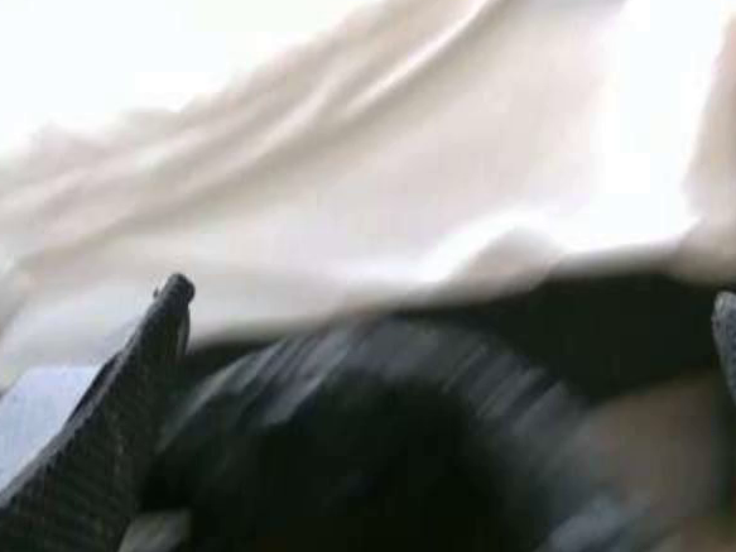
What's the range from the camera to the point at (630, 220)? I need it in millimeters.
633 mm.

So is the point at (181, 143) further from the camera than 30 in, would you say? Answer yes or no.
No.

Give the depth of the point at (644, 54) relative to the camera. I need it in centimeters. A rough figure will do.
64 cm.

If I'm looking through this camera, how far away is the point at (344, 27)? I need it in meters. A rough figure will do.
0.51 m.

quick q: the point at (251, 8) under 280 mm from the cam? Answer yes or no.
No.

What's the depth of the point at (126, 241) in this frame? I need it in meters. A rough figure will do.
0.49 m.

